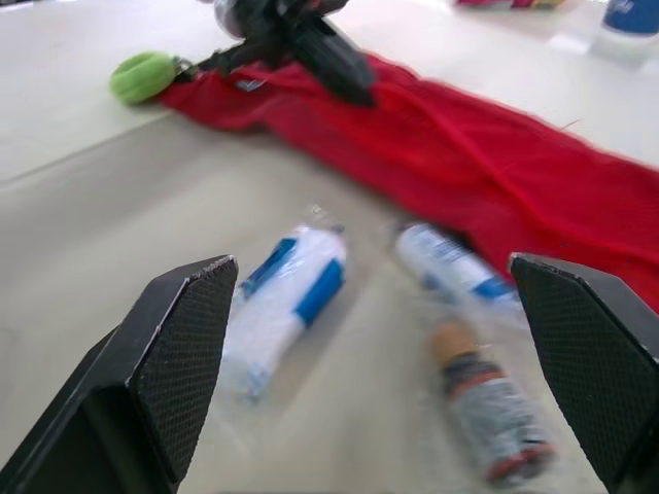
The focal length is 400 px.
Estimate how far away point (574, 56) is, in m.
0.42
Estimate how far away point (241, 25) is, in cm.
27.2
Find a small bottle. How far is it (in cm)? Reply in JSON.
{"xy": [513, 452], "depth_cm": 14.4}
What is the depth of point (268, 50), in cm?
28.3
